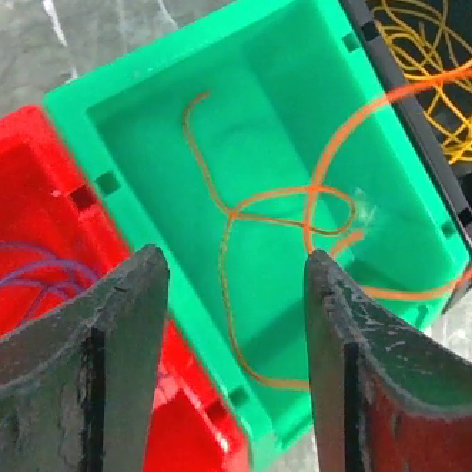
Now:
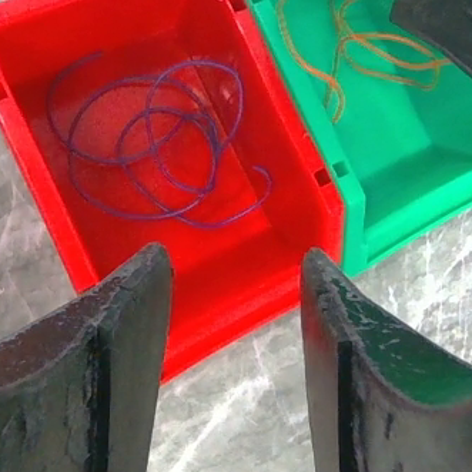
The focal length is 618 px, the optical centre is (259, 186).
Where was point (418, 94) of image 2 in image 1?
[337, 206]
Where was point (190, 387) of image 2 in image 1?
out of view
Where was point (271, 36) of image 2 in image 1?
[134, 237]
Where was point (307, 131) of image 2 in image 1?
[192, 357]
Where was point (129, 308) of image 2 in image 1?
on the gripper
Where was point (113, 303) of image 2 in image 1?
on the gripper
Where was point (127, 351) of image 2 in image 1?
on the gripper
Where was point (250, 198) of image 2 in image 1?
hidden
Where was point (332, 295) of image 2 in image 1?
on the gripper
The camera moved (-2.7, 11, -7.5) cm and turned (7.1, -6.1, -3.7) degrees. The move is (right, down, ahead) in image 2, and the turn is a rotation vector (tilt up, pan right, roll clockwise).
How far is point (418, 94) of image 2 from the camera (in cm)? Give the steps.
In image 1: (337, 206)
Lens distortion: small
With the camera's turn undone = (337, 206) rotated by (-7.1, 6.1, 3.7) degrees = (402, 292)
Shift in y = 292 - 94 = 198 px
Pixels from centre = 292 - 186 = 106 px
Depth = (focal length × move down - pixels from centre × move ahead) / shift = (618 × 11 - 106 × (-7.5)) / 198 = (6798 - (-795)) / 198 = 7593 / 198 = 38.3 cm
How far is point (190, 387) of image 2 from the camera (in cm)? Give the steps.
In image 1: out of view, so can't triangulate
Depth by eye ≈ 32.7 cm
